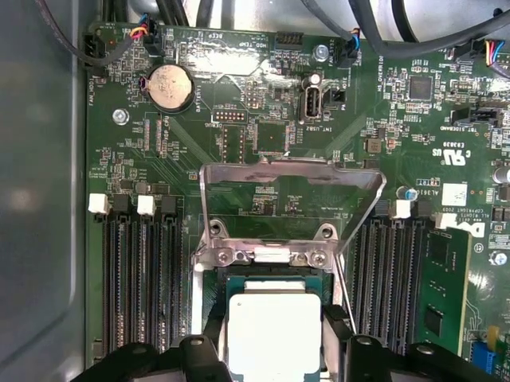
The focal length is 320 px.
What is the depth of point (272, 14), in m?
0.17
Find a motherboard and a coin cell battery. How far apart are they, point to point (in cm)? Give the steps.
Motherboard: pixel (263, 118), depth ≈ 15.5 cm
Coin cell battery: pixel (168, 87), depth ≈ 14.5 cm
Gap across the image ≈ 4.6 cm
Depth gap = 15.5 - 14.5 = 1.0 cm
Straight-line distance = √(gap across the image² + depth gap²) = √(4.6² + 1.0²) = 4.7 cm
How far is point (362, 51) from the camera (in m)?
0.15
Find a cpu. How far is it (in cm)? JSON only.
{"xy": [273, 321], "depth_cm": 14.5}
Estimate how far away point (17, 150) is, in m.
0.11
